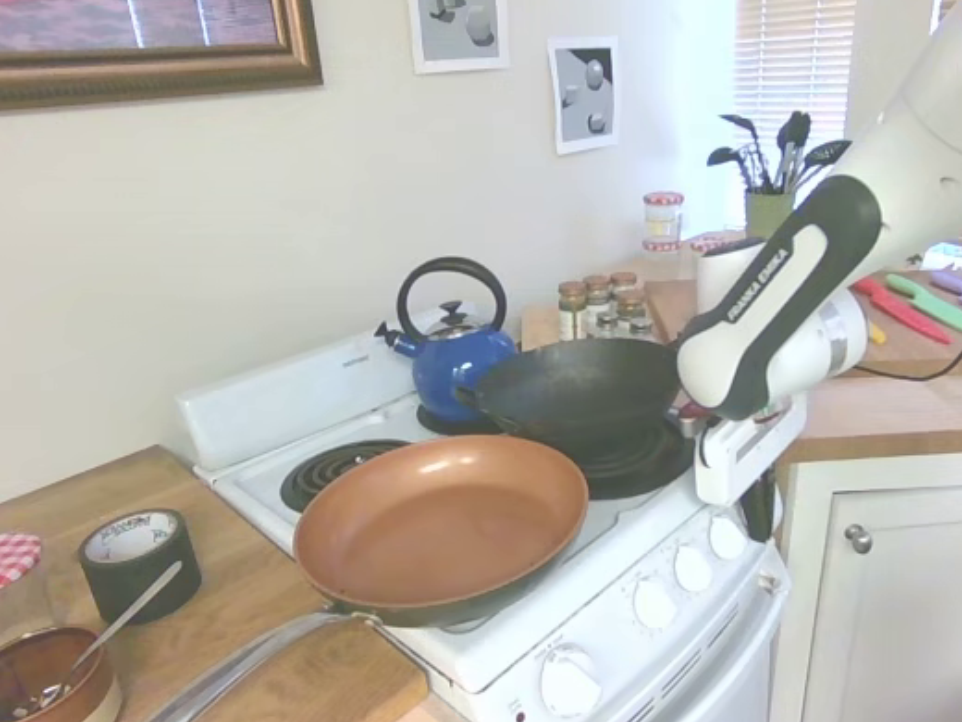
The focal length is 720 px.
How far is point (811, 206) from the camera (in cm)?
51.2
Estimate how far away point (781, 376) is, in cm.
61.3
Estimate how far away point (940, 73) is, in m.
0.44
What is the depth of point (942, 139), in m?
0.45
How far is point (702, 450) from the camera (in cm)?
72.7
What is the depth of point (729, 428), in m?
0.74
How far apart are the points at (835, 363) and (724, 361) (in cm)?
11.3
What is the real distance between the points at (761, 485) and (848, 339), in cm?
23.2
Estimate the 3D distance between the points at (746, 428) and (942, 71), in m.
0.40
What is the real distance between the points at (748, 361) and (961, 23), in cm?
26.9
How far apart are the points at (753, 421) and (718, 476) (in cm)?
7.8
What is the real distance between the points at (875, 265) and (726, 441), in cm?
26.9
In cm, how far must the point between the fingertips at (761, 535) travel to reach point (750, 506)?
5.0
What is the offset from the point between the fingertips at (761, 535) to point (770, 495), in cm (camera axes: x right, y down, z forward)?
0.4, -5.1, -2.0
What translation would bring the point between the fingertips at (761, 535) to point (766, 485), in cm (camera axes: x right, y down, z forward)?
-0.4, -6.3, -3.0
